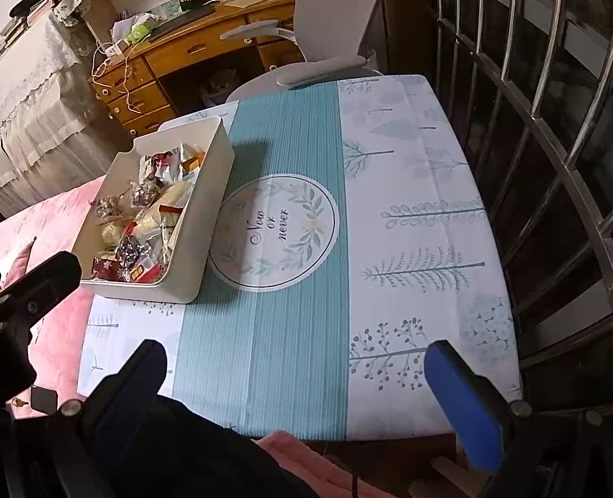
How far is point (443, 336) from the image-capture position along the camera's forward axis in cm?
32.2

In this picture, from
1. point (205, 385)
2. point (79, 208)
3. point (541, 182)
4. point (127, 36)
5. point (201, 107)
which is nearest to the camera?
point (205, 385)

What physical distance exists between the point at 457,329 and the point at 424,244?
11.9 cm

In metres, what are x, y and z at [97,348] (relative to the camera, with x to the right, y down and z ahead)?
(-0.345, 0.166, 0.405)

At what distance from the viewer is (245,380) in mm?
344

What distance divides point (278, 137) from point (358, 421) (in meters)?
0.481

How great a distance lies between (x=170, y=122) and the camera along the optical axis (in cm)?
68.2

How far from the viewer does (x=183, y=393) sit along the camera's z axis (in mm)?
349

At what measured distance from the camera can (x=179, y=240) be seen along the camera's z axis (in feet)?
1.186

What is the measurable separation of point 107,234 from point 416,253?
0.495 m

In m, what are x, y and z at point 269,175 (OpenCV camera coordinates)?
(-0.060, -0.123, 0.500)

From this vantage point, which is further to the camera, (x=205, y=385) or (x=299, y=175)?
(x=299, y=175)

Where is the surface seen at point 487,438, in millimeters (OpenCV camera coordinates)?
(54, 55, 66)

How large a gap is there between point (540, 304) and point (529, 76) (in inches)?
16.48

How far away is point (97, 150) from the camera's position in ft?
4.239

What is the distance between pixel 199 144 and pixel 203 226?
8.13 inches

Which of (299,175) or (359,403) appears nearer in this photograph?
(359,403)

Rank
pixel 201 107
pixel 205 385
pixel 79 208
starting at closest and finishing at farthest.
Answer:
pixel 205 385 < pixel 79 208 < pixel 201 107

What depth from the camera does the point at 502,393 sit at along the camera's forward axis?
0.272m

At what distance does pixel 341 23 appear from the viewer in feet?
2.313

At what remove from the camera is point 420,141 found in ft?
1.548

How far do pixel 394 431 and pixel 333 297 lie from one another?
0.583 feet

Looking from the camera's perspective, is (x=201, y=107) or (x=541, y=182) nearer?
(x=541, y=182)
